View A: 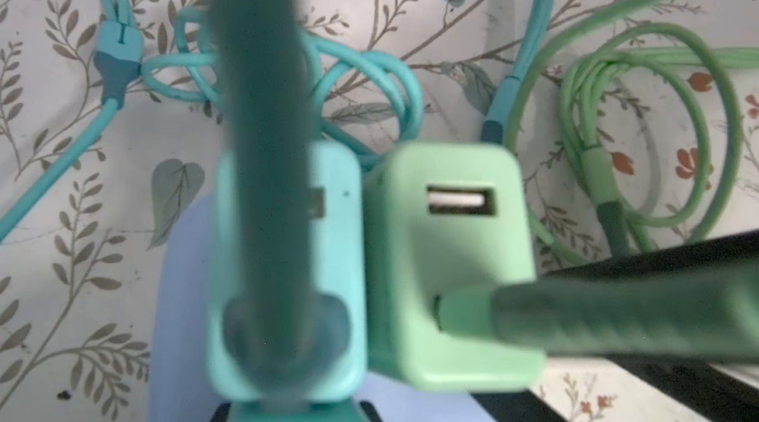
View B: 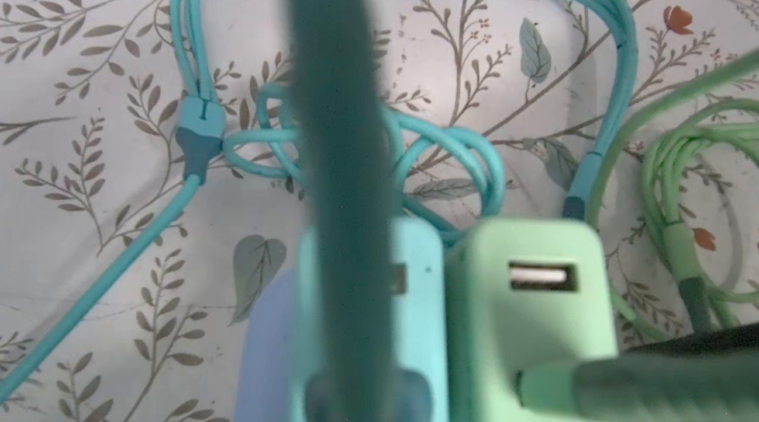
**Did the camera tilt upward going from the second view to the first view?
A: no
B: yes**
A: no

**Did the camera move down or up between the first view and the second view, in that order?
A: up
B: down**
A: up

